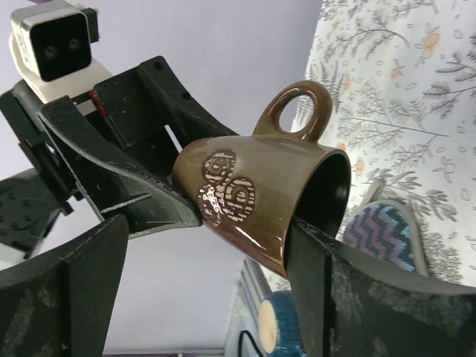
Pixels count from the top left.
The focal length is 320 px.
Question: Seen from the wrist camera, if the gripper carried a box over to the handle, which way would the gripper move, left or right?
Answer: right

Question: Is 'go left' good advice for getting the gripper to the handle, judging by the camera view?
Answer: no

